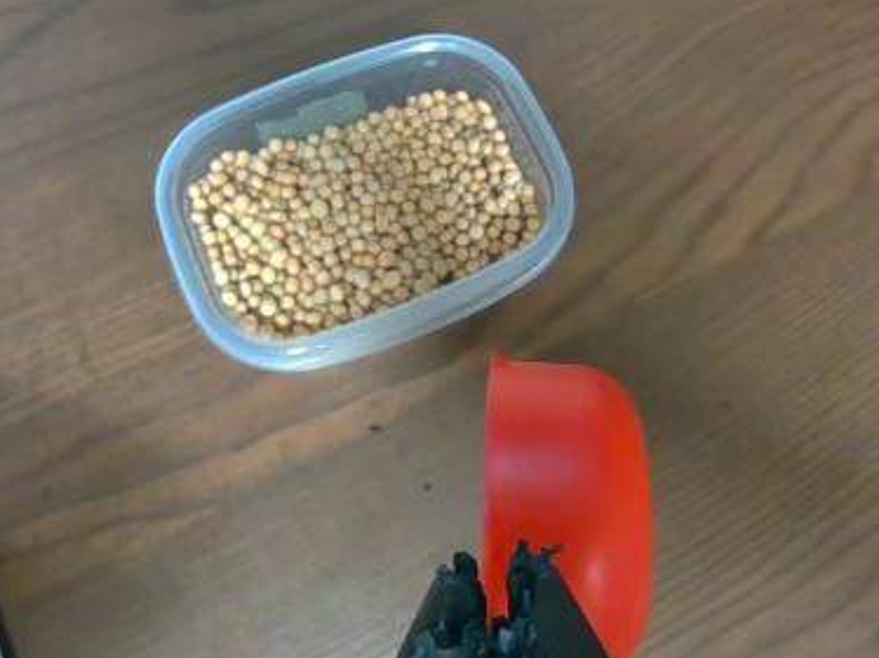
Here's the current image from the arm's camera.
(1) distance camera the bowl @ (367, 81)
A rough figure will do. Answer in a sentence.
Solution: The bowl @ (367, 81) sits about 32 centimeters away.
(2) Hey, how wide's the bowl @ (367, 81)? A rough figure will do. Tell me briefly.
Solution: roughly 16 centimeters
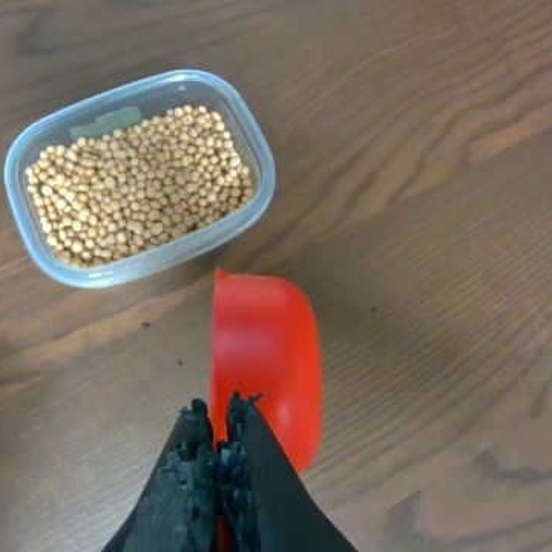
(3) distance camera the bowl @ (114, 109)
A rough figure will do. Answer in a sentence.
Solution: The bowl @ (114, 109) sits about 33 centimeters away.
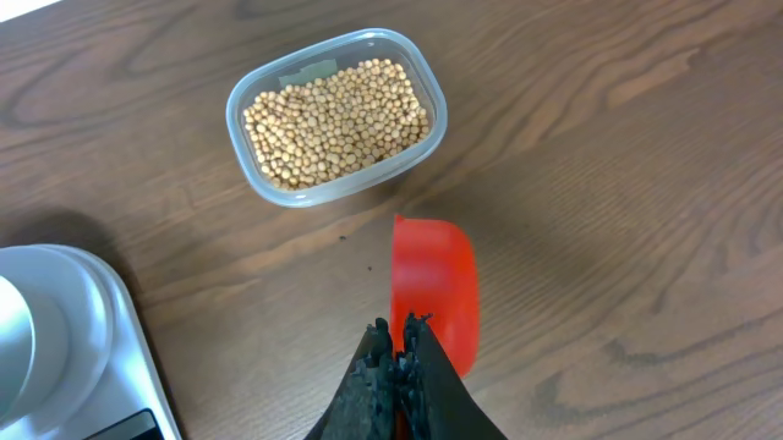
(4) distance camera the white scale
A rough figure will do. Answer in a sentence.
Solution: The white scale sits about 29 centimeters away.
